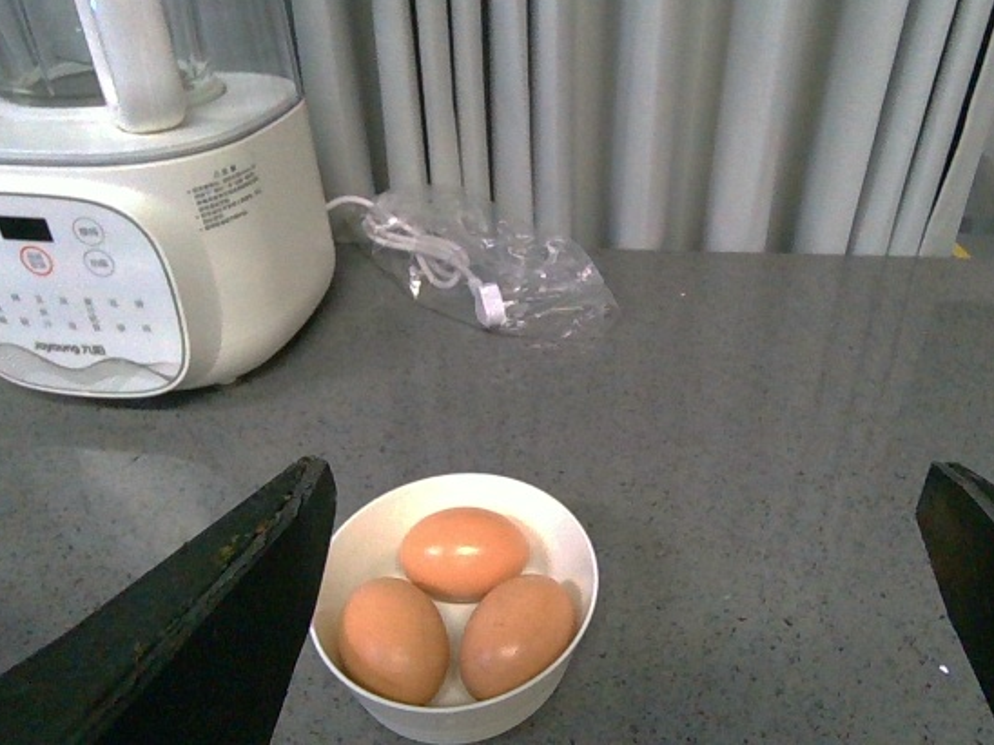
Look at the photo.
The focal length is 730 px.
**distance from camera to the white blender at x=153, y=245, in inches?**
Roughly 15.3in

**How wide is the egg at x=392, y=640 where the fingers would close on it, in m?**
Roughly 0.045m

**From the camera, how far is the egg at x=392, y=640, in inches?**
Roughly 10.9in

